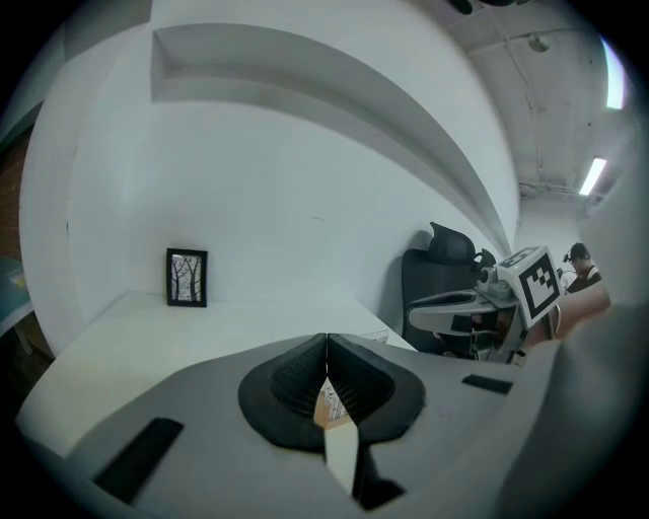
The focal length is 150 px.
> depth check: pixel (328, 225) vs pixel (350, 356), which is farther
pixel (328, 225)
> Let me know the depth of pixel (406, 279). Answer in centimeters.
57.4
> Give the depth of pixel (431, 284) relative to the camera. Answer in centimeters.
60.9
